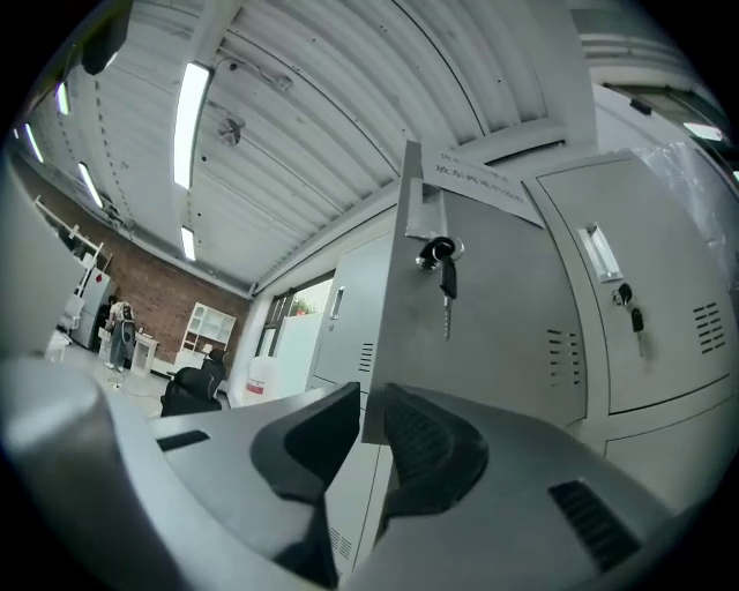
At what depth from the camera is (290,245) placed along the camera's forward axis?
2455mm

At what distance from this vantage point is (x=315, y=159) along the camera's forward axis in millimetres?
1243

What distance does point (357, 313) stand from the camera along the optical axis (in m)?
0.44

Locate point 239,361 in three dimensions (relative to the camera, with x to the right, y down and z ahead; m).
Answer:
(-2.898, 1.431, 3.180)

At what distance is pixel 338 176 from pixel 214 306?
4227 mm

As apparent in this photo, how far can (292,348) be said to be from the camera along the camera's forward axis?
7.706 ft

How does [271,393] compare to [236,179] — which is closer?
[271,393]

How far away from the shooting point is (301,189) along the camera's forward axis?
1552 millimetres

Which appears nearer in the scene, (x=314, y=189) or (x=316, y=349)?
(x=316, y=349)

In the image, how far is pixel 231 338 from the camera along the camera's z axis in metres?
3.53

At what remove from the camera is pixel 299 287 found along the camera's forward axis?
3.03 metres

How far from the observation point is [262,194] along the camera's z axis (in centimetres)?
160.3

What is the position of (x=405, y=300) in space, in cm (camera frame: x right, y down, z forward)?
(2.6, 0.3, 13.1)

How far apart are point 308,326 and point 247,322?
2584 mm

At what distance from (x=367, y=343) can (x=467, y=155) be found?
136.7cm

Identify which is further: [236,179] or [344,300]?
[236,179]

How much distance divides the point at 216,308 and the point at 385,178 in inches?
179.27

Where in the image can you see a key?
[445,274]
